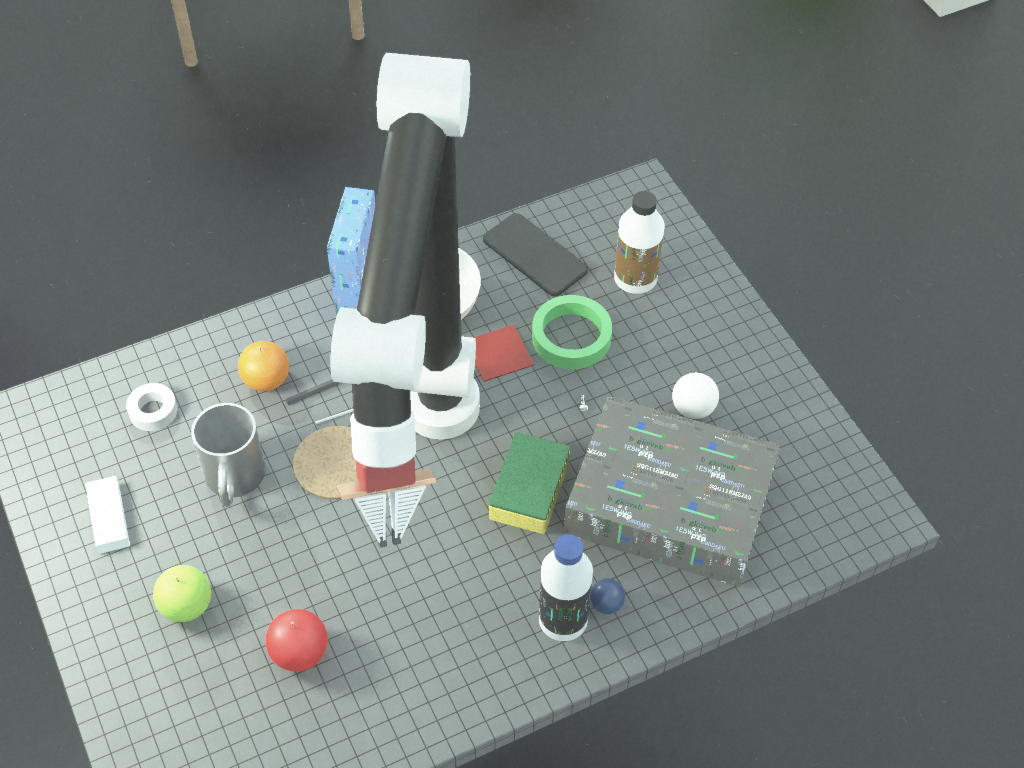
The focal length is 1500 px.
(1) does point (106, 714) sit closer to the lens than the tile seen at (500, 353) does
Answer yes or no.
Solution: Yes
(2) What's the depth to the ball seen at (607, 596) in meters?
Solution: Depth: 1.67 m.
(3) Check whether the distance from the camera to the box seen at (350, 245) exceeds 4 m. Answer yes or no.
Solution: No
(4) From the camera, how far is point (319, 273) in meters?
Solution: Point (319, 273) sits about 3.00 m away.
(5) Please report the distance between the lens and point (957, 604). Give it in meters.
Solution: It's about 2.58 m away.
(6) Give me the depth of point (384, 298). Give it in meters.
Solution: The depth is 1.40 m.
(7) I want to know how far the box seen at (350, 245) is from the ball seen at (607, 596). Give it in meters.
Solution: Best guess: 0.52 m.
(8) What's the camera depth reading for point (309, 488) in meters?
Solution: 1.78 m or so.
